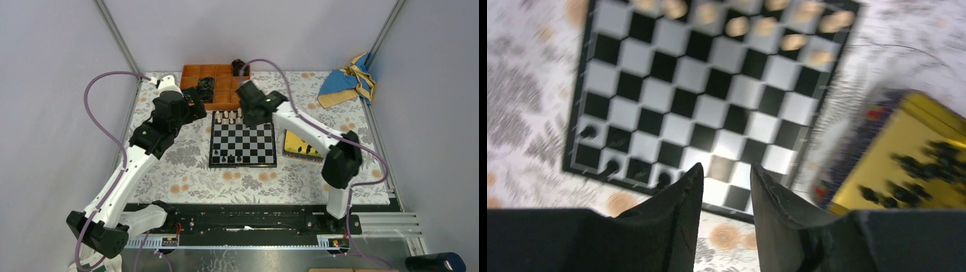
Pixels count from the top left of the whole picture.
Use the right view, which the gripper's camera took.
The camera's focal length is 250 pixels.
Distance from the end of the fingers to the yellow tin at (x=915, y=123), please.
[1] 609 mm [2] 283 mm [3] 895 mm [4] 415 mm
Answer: 2
